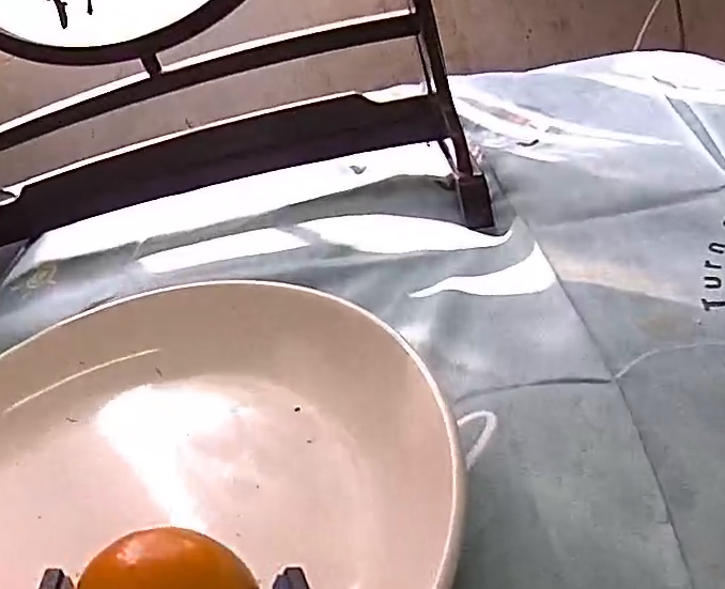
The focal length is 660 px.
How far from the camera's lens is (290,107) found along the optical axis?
411 millimetres

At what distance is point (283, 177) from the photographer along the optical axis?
46.8 centimetres

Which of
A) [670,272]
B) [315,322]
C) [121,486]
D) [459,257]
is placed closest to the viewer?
[121,486]

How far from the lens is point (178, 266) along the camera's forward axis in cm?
37.3

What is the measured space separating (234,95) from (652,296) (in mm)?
861

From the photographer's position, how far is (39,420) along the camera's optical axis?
27.5 centimetres

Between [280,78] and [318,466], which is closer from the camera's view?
[318,466]

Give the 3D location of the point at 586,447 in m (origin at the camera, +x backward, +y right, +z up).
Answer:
(-0.218, 0.080, -0.049)

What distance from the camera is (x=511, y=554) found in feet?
0.620

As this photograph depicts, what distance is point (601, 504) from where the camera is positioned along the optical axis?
197mm

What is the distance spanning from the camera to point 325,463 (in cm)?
22.7

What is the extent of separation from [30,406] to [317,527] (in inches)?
6.37

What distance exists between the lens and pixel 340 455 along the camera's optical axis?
228 mm

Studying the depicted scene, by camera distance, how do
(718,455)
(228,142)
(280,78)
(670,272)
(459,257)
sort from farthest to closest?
1. (280,78)
2. (228,142)
3. (459,257)
4. (670,272)
5. (718,455)

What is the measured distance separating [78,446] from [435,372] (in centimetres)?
15.7

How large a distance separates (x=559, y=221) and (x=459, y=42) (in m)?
0.740

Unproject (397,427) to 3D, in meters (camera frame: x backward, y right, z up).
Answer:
(-0.217, 0.012, -0.043)

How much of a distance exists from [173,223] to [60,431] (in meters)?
0.198

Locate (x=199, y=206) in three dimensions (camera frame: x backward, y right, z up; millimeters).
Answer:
(-450, -111, 63)

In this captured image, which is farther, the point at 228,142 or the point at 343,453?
the point at 228,142

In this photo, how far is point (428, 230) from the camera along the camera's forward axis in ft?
1.221

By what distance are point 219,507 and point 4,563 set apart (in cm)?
9.0
